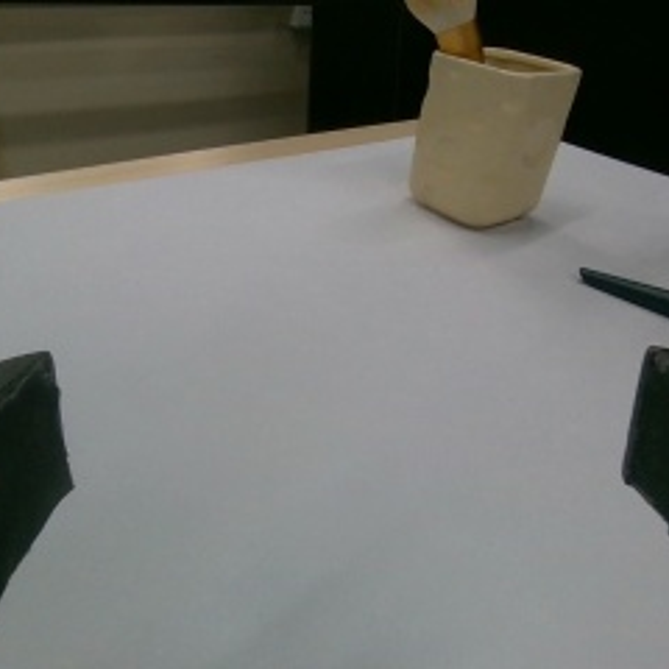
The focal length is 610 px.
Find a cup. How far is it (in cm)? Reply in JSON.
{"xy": [494, 110], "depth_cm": 39.1}
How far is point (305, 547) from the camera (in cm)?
20.5
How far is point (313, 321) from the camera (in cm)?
32.3
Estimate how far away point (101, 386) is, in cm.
26.6
